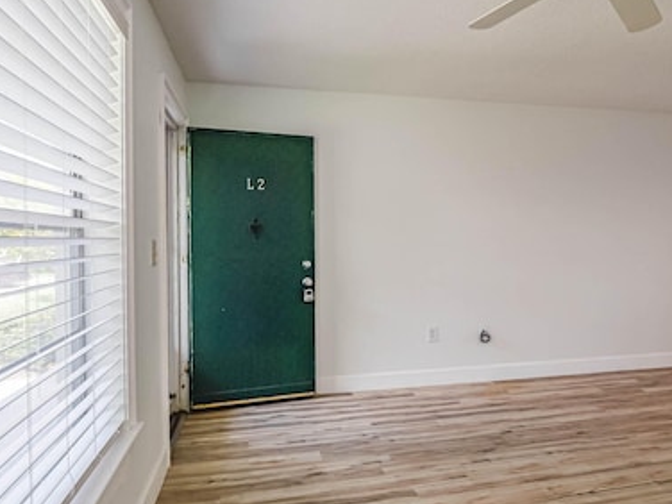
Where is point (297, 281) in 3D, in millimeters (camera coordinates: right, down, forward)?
(-273, 236, 4222)

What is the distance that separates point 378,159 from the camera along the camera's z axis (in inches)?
171

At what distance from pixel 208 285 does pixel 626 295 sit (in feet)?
12.3

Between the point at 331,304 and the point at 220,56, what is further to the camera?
the point at 331,304

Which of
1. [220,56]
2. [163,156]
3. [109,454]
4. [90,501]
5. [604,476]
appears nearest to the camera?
[90,501]

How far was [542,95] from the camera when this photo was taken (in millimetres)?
4176

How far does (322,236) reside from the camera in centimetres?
431

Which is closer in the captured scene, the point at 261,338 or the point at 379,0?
the point at 379,0

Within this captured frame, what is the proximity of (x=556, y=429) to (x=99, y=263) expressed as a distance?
2.80 meters

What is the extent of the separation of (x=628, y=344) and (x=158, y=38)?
4.54 metres

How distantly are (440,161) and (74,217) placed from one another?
3.21 metres

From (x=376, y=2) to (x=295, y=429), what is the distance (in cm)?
265

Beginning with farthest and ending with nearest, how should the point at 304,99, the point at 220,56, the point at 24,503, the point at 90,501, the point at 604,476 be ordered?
the point at 304,99 → the point at 220,56 → the point at 604,476 → the point at 90,501 → the point at 24,503

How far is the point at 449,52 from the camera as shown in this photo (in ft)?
10.7

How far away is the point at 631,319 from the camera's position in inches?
180

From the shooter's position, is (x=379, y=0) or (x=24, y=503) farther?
(x=379, y=0)

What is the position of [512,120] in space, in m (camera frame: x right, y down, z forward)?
(1.59, -1.18, 4.47)

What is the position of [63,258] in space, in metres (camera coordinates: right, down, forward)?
(-0.77, 0.02, 1.66)

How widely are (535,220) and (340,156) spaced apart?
1.83 metres

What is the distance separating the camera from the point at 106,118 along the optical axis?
2.02m

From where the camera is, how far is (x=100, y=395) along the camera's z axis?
6.41 feet

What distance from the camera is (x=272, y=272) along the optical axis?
4184mm

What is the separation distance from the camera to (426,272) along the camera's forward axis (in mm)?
4379
